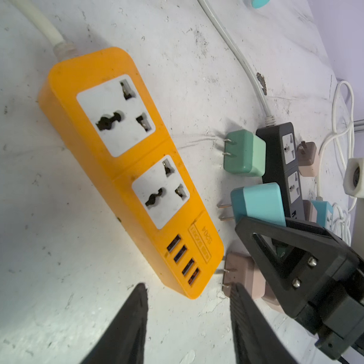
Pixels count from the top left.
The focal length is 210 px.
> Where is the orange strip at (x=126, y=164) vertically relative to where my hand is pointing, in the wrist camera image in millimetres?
up by 42 millimeters
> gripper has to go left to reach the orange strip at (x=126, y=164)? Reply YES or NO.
YES
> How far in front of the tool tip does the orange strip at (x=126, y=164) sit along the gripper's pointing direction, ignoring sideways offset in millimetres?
about 46 millimeters
